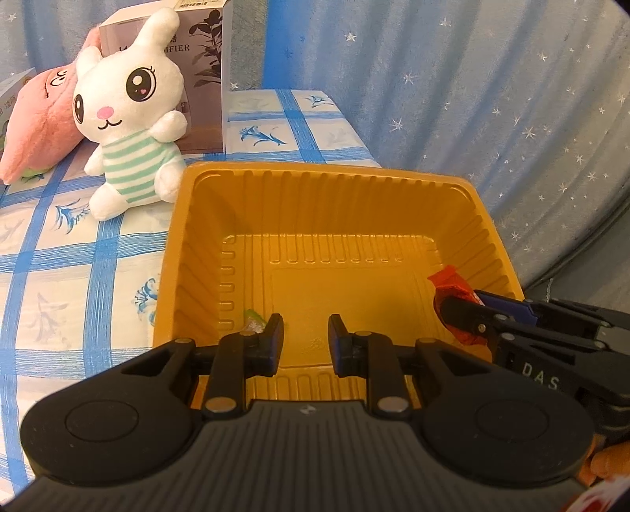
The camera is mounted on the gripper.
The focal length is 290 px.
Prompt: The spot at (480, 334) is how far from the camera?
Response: It's roughly 0.148 meters from the lens.

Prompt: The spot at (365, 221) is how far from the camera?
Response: It's roughly 0.280 meters from the lens.

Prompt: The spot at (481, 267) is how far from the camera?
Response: It's roughly 0.238 meters from the lens.

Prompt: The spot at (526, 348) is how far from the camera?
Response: It's roughly 0.100 meters from the lens.

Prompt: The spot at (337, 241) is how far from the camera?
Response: It's roughly 0.281 meters from the lens.

